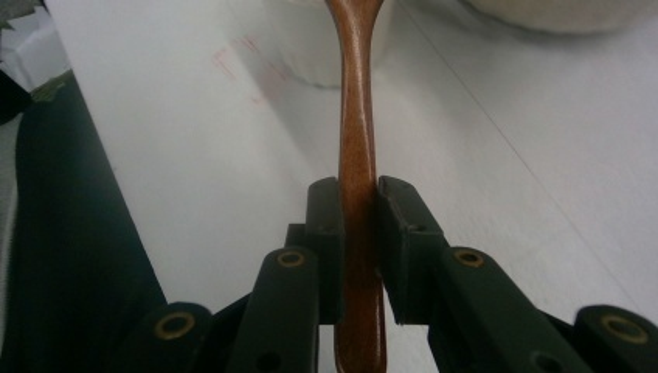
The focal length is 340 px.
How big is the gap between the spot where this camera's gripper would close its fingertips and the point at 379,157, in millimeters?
78

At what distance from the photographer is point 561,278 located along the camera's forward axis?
0.540ft

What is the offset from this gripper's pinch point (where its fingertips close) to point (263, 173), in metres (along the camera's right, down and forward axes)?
(-0.045, -0.014, 0.076)

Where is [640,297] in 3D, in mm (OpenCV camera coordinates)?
(149, 53, 160)

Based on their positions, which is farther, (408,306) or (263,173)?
(263,173)

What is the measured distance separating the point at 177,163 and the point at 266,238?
2.68 inches

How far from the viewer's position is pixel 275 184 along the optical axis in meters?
0.19

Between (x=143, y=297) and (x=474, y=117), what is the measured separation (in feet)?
0.92

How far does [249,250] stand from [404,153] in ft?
0.32

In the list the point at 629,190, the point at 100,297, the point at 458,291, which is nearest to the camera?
the point at 458,291

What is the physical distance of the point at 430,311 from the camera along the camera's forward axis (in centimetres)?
7.5

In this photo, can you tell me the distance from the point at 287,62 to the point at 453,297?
163 mm

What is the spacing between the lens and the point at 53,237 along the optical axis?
0.26 meters

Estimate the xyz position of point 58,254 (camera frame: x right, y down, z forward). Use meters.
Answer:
(-0.211, 0.053, 0.262)

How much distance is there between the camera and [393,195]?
3.46 inches

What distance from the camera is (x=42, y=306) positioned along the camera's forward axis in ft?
0.82

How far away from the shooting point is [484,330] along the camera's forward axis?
51 millimetres

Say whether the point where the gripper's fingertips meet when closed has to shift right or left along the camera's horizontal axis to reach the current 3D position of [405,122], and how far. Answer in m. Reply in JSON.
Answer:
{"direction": "right", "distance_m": 0.035}

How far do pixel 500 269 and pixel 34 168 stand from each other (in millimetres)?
353

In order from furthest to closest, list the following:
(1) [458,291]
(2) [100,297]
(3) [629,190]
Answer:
(2) [100,297] > (3) [629,190] > (1) [458,291]

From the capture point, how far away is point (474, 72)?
0.634 ft

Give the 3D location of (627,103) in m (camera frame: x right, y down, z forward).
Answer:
(0.164, -0.045, 0.183)

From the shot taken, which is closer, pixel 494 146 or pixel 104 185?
pixel 494 146

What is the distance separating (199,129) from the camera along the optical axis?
7.77 inches

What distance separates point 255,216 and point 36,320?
20.5 centimetres

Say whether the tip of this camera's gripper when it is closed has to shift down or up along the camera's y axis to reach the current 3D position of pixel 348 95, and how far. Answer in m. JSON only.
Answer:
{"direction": "up", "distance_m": 0.032}

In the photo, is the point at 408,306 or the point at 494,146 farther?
the point at 494,146
